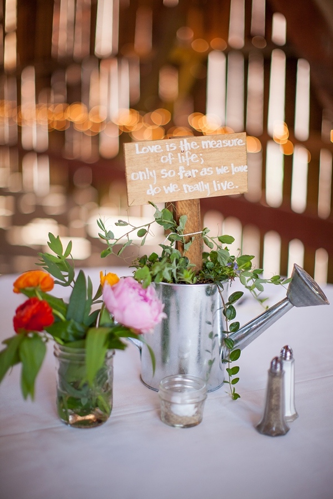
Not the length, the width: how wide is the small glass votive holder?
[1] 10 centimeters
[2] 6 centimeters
[2] 6 centimeters
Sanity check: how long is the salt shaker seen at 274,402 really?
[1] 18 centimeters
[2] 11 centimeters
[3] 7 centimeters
[2] 11 centimeters
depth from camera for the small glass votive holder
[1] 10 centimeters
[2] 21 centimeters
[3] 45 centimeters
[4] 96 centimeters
[4] 96 centimeters
